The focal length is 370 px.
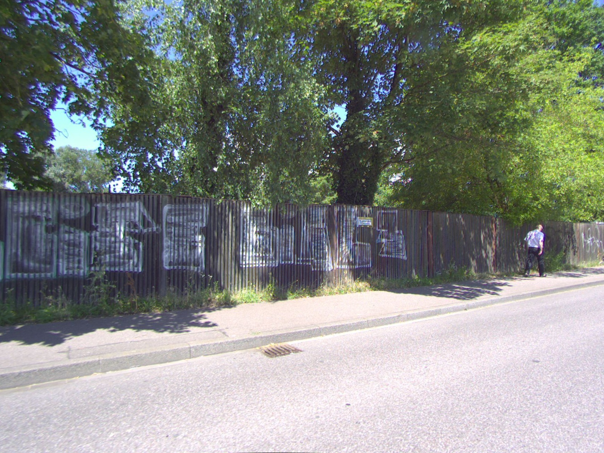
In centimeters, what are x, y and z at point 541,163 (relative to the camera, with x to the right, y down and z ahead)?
(741, -187, 1203)

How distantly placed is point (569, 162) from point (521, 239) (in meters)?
2.81

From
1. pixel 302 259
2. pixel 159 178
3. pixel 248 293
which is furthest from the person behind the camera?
pixel 302 259

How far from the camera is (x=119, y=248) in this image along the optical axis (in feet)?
21.3

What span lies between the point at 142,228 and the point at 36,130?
2603 mm

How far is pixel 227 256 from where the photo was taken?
7614 millimetres

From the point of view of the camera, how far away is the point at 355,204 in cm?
962

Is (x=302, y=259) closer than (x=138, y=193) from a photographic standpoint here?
No

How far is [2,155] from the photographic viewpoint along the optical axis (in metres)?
6.17

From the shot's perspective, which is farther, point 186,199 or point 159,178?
point 159,178

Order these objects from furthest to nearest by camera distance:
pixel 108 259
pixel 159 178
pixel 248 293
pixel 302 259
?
pixel 302 259 → pixel 159 178 → pixel 248 293 → pixel 108 259

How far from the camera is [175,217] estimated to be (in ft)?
23.2

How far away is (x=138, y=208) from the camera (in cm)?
667

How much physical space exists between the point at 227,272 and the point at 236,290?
1.37ft

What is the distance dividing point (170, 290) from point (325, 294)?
10.6 ft

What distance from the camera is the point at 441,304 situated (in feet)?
24.7

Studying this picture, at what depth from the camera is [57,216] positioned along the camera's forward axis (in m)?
5.99

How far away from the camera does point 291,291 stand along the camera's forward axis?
26.6 feet

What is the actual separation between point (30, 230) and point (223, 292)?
11.0ft

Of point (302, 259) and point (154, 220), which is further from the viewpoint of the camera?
point (302, 259)

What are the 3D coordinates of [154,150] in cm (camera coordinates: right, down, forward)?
(-289, -144, 712)

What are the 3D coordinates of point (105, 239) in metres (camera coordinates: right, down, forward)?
(-3.48, 0.22, 6.39)

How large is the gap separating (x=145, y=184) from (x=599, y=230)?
23.7 meters
